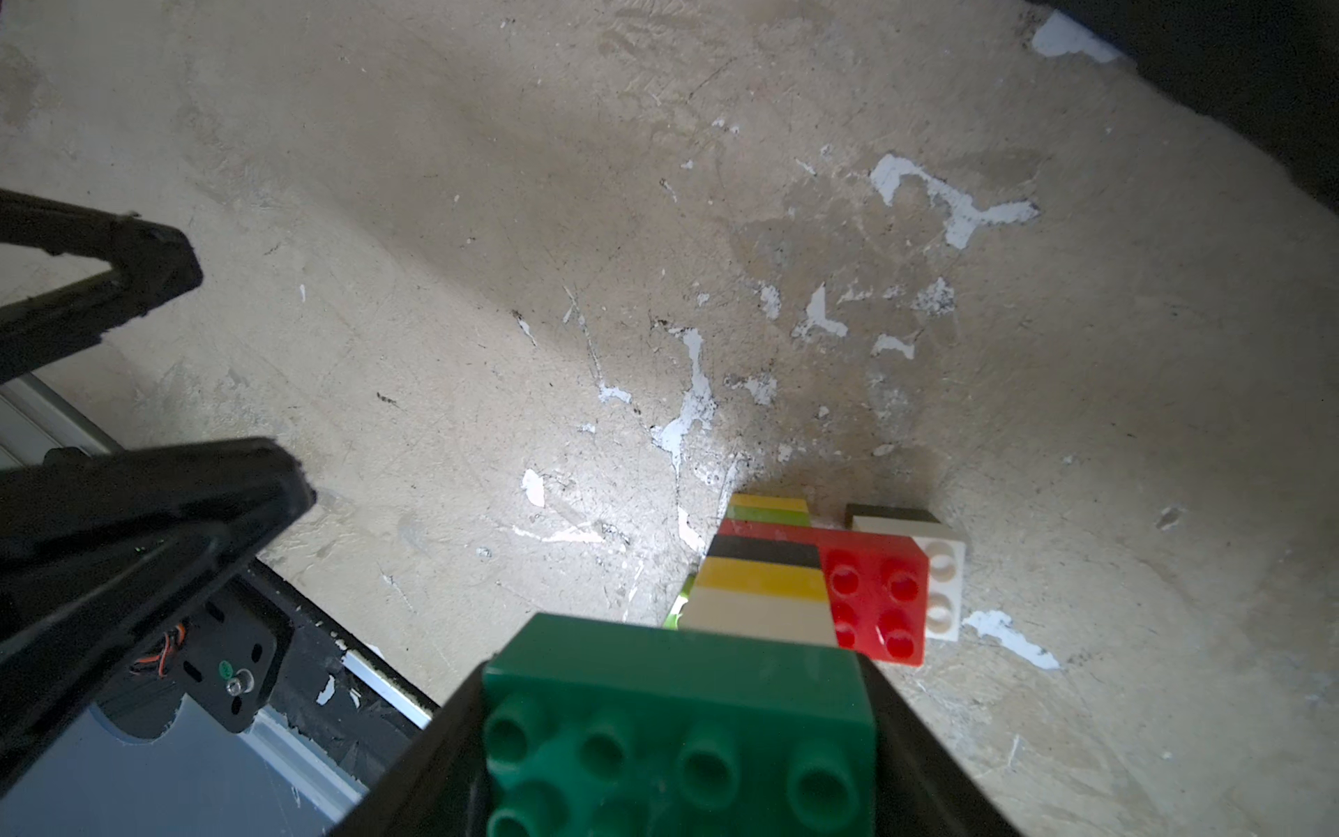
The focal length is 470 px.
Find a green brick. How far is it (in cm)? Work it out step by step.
Position in the image: (667, 734)
Opposite edges: (485, 725), (874, 725)
Apparent size = 874 - 485 = 389 px
Actual size ≈ 6.2 cm
Distance = focal length · actual size / apparent size = 470 · 6.2 / 389 = 7.5 cm
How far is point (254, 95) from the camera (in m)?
0.253
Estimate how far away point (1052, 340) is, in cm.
17.7
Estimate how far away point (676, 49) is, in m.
0.202
